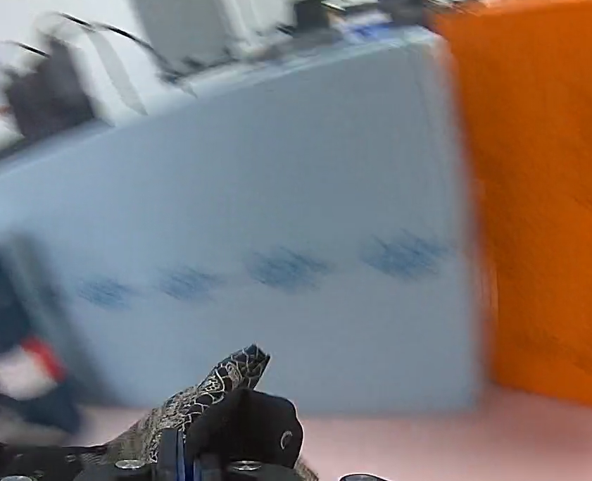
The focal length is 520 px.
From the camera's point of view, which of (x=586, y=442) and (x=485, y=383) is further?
(x=485, y=383)

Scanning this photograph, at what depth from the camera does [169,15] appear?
10.678ft

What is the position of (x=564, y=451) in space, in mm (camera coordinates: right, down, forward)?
(200, 139, 323)

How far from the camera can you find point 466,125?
0.352 m

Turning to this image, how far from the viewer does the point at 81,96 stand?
479 mm

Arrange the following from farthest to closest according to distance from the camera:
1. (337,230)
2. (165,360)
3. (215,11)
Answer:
(215,11) → (165,360) → (337,230)

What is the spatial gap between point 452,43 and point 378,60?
0.069 meters

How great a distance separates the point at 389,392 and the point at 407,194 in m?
0.162

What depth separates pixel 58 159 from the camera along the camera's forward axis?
1.317 ft

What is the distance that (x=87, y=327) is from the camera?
0.470 m

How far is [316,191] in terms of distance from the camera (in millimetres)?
357

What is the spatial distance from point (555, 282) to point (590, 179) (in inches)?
3.13

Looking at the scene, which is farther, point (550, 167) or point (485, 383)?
point (485, 383)

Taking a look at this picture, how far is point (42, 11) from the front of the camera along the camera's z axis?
101.09 inches

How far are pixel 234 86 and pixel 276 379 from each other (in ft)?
0.781

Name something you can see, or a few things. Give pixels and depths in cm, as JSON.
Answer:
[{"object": "pink table", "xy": [549, 478], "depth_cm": 30.6}]

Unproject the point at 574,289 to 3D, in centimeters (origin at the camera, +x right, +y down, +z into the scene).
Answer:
(19.9, 2.6, 33.8)

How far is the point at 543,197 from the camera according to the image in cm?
33.4
